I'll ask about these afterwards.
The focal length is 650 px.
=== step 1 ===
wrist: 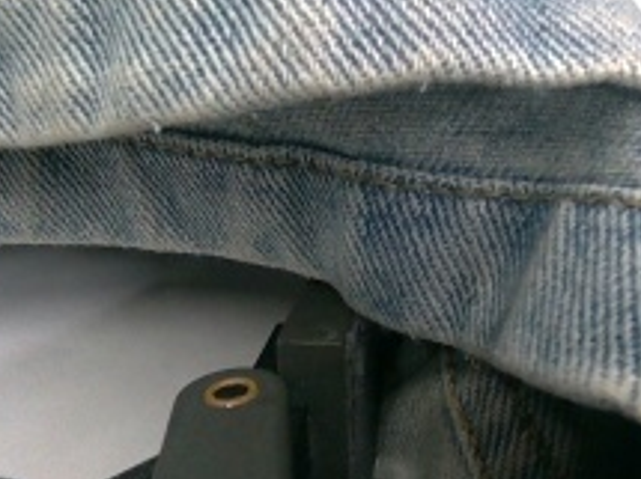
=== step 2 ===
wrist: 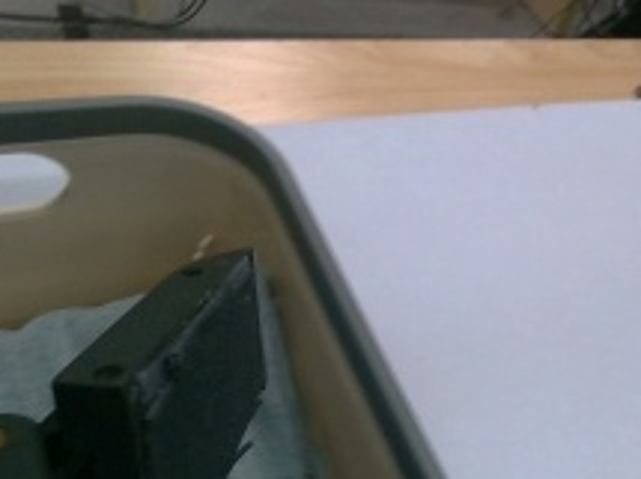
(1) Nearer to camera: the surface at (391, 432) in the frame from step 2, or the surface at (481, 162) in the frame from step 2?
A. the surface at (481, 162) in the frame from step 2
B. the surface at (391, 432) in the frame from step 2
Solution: B. the surface at (391, 432) in the frame from step 2
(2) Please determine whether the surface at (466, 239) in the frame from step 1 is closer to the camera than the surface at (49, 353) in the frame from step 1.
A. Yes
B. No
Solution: A. Yes
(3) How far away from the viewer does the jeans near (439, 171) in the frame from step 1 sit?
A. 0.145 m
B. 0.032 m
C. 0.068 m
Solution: C. 0.068 m
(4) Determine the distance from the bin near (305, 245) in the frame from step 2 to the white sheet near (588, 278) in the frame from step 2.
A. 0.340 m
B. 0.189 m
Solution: B. 0.189 m
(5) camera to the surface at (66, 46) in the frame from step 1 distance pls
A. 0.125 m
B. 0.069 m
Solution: B. 0.069 m
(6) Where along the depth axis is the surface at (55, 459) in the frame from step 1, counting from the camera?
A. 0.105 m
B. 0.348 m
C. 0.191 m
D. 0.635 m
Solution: A. 0.105 m
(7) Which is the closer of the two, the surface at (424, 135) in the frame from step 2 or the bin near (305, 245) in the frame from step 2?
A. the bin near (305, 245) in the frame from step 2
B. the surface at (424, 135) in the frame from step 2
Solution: A. the bin near (305, 245) in the frame from step 2
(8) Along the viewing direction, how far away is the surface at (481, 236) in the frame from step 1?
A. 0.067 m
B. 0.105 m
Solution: A. 0.067 m
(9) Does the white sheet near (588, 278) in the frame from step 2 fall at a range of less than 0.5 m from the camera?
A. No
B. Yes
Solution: B. Yes
